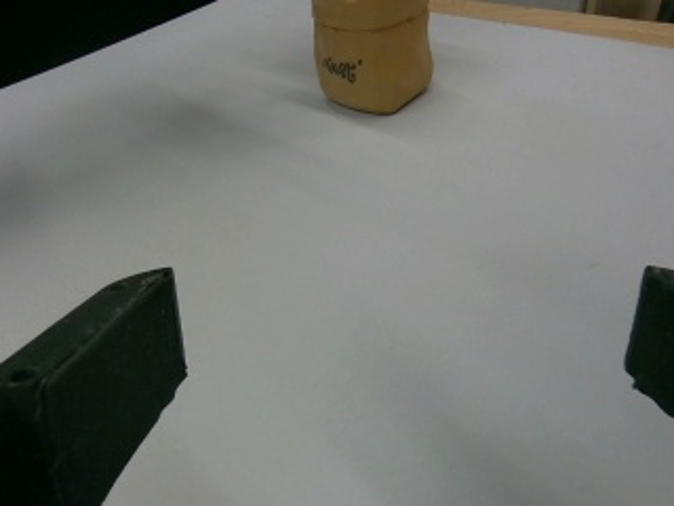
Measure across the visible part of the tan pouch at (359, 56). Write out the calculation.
Real size ≈ 7.8 cm
Opposite edges: (316, 56), (430, 56)
Size in pixels = 430 − 316 = 114 px
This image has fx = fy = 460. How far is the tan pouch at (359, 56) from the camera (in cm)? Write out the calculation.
Depth = focal length × real size / size in pixels = 460 × 7.8 / 114 = 31.5 cm
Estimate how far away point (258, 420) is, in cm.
17.1
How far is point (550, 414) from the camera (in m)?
0.155
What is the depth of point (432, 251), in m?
0.219
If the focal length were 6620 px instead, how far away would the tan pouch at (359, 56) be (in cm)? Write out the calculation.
Depth = focal length × real size / size in pixels = 6620 × 7.8 / 114 = 452.9 cm
